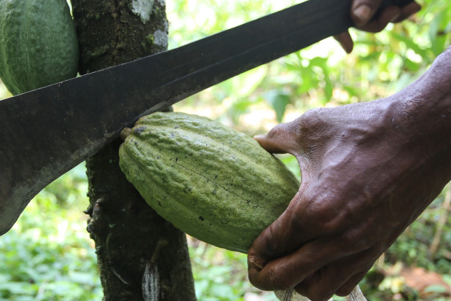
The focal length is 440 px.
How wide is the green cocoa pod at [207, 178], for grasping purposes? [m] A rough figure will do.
0.09 meters.

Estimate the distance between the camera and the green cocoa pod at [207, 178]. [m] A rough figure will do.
0.35 meters.

